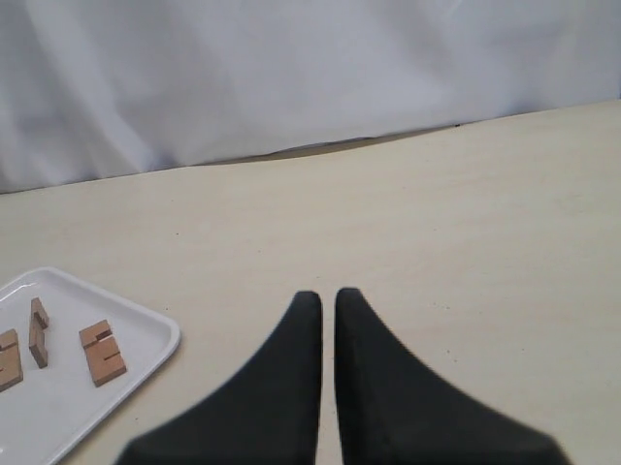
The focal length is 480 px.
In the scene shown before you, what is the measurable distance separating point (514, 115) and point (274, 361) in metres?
0.69

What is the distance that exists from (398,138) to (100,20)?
0.42 m

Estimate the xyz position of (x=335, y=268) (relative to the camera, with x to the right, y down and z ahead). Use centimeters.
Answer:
(2.5, 5.4, 45.8)

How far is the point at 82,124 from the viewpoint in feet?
2.29

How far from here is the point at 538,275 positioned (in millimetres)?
403

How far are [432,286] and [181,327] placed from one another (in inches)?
8.75

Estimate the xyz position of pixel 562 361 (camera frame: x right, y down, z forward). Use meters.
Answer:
(0.172, 0.101, 0.328)

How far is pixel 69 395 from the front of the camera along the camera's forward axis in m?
0.38

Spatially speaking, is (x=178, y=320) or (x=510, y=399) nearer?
(x=510, y=399)

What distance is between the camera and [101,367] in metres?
0.40

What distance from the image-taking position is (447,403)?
0.218 feet

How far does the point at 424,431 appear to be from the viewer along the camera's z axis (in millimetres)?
57

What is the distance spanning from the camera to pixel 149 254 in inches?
21.17

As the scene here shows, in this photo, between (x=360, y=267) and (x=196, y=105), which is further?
(x=196, y=105)

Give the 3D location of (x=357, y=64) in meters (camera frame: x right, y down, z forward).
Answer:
(0.063, -0.196, 0.631)

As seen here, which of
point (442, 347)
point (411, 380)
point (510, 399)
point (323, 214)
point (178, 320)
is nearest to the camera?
point (411, 380)

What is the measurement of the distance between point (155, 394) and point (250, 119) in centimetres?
41.3

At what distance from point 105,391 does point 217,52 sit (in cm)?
43.0

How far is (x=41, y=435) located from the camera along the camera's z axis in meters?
0.35

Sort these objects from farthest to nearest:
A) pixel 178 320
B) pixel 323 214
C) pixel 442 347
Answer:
pixel 323 214 > pixel 178 320 > pixel 442 347

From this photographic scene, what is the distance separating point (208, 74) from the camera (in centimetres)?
64.3

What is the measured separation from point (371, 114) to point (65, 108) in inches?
17.05

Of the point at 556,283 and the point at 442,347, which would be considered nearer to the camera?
the point at 442,347
